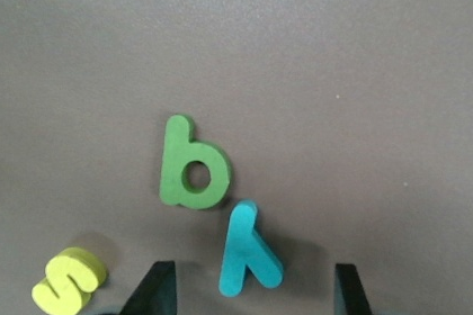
1. displacement to the green letter at (183, 151), fingertip origin, gripper axes
Left: 0.026 m, up: 0.052 m, back: 0.003 m.
